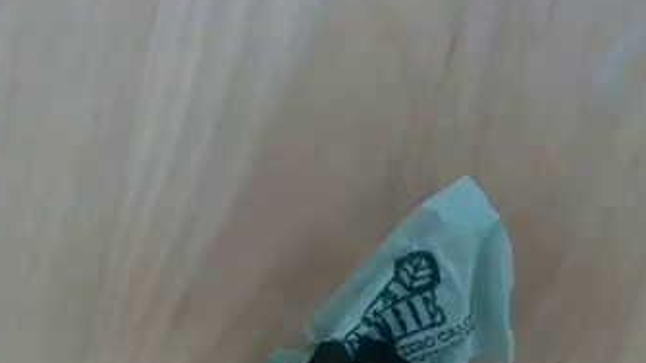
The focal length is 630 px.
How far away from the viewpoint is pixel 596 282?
110mm

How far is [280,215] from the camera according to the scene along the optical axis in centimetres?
10.7

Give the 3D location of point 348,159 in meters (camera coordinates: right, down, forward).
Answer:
(0.004, -0.003, 0.107)

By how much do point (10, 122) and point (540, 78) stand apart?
8.9cm

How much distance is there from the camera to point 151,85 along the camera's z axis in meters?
0.105

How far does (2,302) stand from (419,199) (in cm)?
7.5

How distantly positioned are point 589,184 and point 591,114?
1.2cm

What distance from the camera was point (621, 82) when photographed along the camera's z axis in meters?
0.108

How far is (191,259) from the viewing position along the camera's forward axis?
107 mm

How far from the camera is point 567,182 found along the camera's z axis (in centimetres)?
10.9

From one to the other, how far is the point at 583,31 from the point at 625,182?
0.026 metres

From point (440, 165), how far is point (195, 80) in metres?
0.043

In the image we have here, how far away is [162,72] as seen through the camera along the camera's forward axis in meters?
0.105

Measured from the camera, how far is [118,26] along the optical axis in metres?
0.104

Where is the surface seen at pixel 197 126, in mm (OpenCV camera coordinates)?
(-21, -9, 106)

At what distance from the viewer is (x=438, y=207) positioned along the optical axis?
10.4 cm

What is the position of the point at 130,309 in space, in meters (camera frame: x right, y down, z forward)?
(-0.034, 0.023, 0.107)

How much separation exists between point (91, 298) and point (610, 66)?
96 mm
